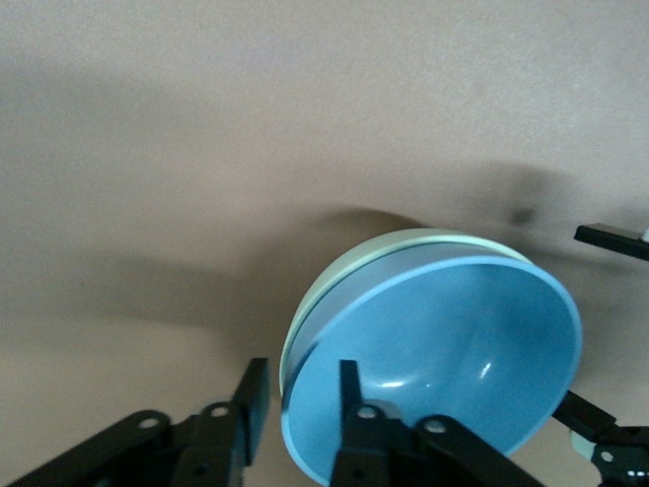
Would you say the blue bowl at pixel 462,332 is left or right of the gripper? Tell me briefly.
The blue bowl at pixel 462,332? right.

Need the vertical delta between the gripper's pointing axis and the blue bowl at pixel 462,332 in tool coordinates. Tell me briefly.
Offset is 11 mm up.

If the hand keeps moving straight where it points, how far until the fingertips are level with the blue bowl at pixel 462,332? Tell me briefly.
52 mm more.

